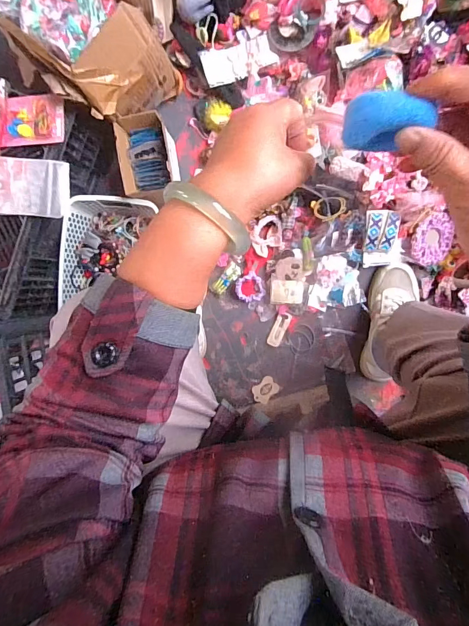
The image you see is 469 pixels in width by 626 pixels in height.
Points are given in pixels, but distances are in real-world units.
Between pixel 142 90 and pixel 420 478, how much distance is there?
716 mm

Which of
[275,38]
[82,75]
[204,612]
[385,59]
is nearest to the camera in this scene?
[204,612]

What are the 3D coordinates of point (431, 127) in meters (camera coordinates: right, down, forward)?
(0.117, -0.110, 0.220)

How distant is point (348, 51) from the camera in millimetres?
671

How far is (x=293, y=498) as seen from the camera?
0.810 ft

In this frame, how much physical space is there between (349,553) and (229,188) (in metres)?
0.24

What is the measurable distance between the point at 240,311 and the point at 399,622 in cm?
67.1

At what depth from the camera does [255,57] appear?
0.74m

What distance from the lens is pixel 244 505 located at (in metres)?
0.24

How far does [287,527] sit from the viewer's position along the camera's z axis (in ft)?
0.76

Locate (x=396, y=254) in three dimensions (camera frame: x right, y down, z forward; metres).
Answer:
(0.319, -0.115, 0.733)

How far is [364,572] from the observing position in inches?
8.20

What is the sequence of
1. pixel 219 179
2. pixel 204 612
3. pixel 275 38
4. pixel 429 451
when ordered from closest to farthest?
1. pixel 204 612
2. pixel 219 179
3. pixel 429 451
4. pixel 275 38

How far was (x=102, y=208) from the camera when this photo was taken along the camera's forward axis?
2.591 ft

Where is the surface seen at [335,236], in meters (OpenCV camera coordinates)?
(0.192, -0.147, 0.711)

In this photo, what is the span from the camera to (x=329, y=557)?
0.20 meters

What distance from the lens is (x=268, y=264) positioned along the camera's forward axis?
78.3cm

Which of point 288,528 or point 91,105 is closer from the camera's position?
point 288,528

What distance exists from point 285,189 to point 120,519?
0.836ft

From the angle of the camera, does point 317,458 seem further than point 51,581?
Yes

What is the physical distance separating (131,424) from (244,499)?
10.2 cm

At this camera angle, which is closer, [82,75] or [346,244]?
[82,75]

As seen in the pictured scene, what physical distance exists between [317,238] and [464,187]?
0.53m
